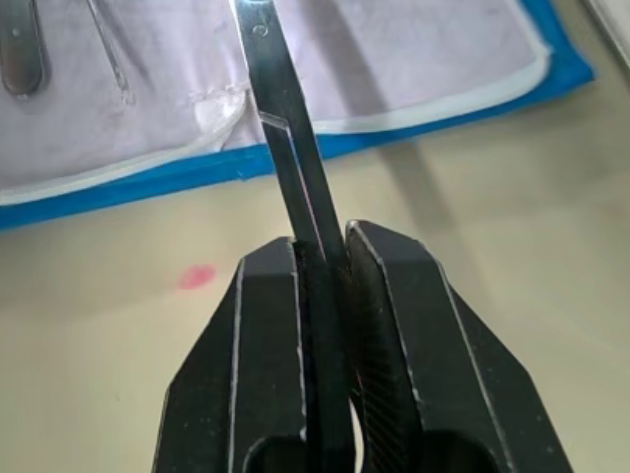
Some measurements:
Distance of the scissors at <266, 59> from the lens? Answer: 11.5cm.
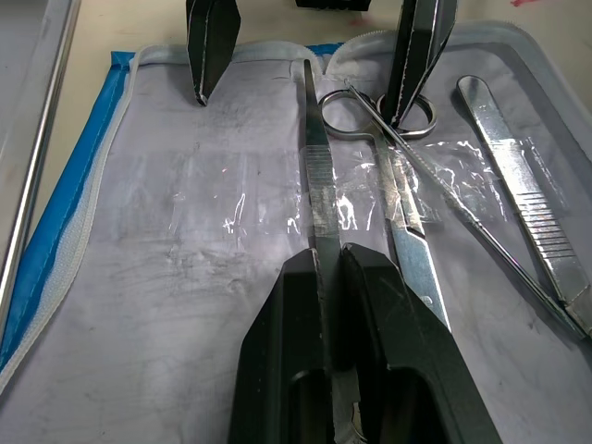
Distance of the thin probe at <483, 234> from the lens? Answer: 10.3cm.
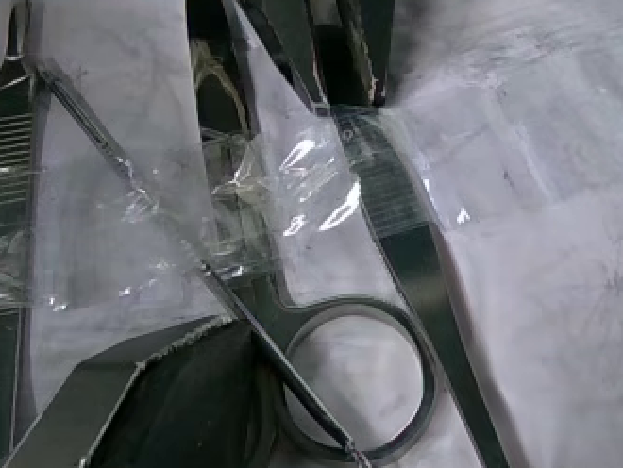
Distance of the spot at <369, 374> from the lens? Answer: 10.1cm.
